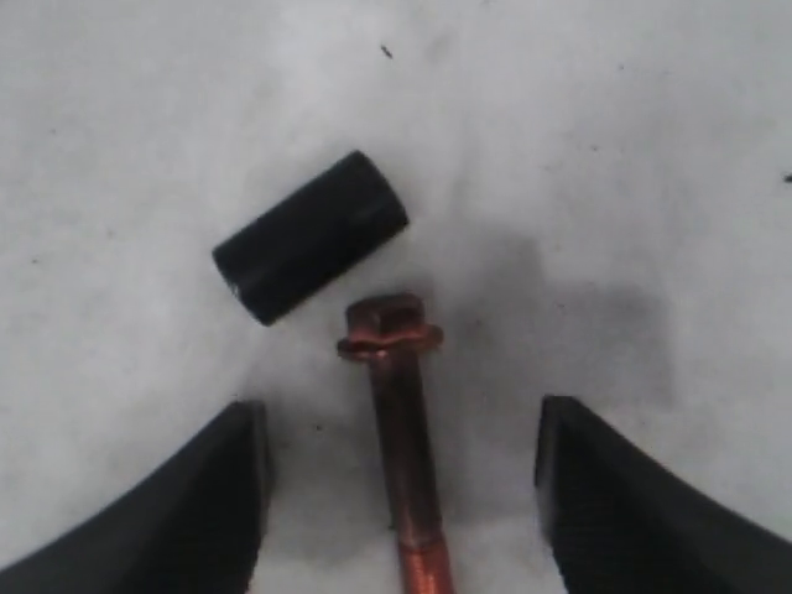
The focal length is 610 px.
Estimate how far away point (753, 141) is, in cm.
13.2
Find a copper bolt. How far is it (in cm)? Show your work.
Pixel: (389, 328)
Opposite edges: (388, 296), (399, 560)
Size in the image = √((399 − 388)² + (560 − 296)²) = 264 px
Real size ≈ 5.1 cm
Distance = focal length × real size / size in the image = 610 × 5.1 / 264 = 11.8 cm
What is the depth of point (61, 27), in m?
0.12
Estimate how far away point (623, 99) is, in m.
0.13
